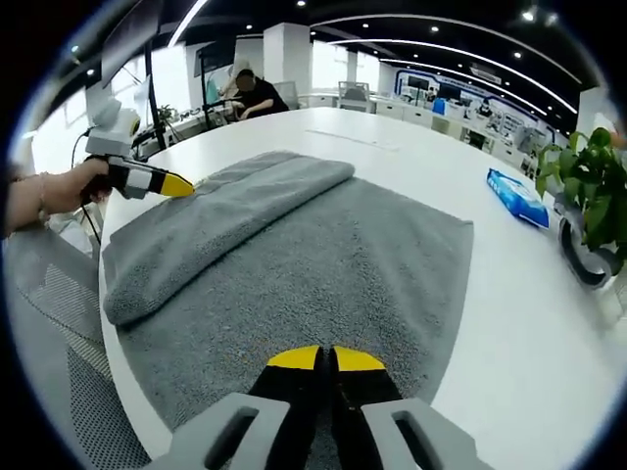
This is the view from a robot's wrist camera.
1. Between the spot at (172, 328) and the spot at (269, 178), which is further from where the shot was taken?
The spot at (269, 178)
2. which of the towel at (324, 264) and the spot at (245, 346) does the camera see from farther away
The towel at (324, 264)
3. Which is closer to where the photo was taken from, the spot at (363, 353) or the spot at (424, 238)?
The spot at (363, 353)
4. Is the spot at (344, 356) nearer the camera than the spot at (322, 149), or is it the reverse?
The spot at (344, 356)
